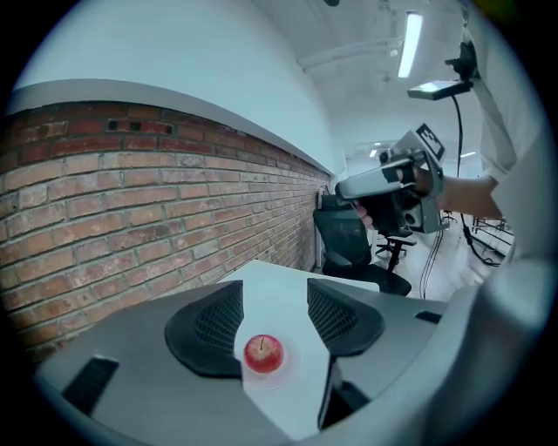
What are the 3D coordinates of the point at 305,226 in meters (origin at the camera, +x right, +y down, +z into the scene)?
(0.300, 0.072, 1.412)

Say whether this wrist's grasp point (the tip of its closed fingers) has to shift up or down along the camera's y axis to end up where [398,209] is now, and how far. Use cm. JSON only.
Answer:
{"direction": "up", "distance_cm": 7.0}

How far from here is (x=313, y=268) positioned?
175.9 cm

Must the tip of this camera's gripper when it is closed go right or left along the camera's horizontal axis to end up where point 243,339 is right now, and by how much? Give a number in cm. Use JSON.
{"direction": "left", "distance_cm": 9.7}

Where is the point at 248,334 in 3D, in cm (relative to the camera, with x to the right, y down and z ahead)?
(-7.8, 30.6, 27.9)

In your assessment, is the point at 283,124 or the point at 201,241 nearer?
the point at 201,241

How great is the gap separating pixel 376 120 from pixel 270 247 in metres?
3.601

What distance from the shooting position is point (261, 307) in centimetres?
37.3

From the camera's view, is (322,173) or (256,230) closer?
(256,230)

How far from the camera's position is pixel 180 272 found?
384 mm

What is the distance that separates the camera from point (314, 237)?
5.632ft

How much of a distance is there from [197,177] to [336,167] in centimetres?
309.3

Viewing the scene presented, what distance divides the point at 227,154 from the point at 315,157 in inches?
40.65

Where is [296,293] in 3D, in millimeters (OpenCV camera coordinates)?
(62, 259, 421)

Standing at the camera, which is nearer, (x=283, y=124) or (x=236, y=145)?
(x=236, y=145)

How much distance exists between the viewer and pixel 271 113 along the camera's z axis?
1.988 ft

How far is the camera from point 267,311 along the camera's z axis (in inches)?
14.05

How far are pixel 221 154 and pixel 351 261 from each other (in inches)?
48.06

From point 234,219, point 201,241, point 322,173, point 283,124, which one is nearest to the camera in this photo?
point 201,241

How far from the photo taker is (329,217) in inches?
44.77

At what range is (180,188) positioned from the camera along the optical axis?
38.8cm

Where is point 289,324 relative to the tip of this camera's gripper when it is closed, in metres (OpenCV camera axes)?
(0.024, 0.234, 0.194)

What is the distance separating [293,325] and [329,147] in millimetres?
2592

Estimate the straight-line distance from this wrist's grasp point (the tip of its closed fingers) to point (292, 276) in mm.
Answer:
455

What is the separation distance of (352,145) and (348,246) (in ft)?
9.140

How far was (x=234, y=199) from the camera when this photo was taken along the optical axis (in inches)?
23.72

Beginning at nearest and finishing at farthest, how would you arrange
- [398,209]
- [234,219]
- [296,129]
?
[398,209], [234,219], [296,129]
